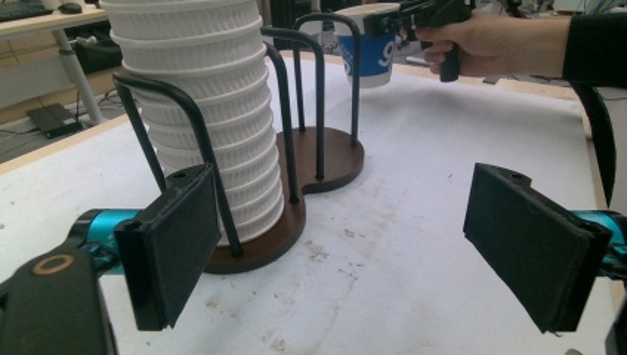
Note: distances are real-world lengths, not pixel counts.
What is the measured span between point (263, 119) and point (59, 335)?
15.8 cm

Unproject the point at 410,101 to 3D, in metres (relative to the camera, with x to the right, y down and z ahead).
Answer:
(0.138, -0.105, 0.447)

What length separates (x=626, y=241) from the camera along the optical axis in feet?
0.242

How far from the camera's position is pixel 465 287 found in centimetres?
20.0

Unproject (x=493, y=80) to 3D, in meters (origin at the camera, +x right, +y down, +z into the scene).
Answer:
(0.308, -0.162, 0.540)

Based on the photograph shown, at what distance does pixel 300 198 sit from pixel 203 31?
147 mm

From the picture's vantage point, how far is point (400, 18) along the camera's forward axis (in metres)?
0.360

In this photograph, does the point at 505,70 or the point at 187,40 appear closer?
the point at 187,40

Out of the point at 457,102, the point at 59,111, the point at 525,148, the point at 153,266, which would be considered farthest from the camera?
the point at 59,111

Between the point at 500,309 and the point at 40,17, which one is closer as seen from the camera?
the point at 500,309

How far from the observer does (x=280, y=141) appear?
0.336 meters

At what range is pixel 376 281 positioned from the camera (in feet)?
0.676

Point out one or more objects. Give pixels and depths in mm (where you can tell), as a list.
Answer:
- single blue-and-white paper cup [367, 45]: 388 mm
- brown two-ring holder [329, 159]

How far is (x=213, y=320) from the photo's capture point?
0.614 feet

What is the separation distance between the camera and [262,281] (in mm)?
208

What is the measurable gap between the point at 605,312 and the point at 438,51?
1.034 ft

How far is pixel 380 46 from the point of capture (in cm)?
39.1

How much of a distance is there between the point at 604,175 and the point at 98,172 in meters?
0.508
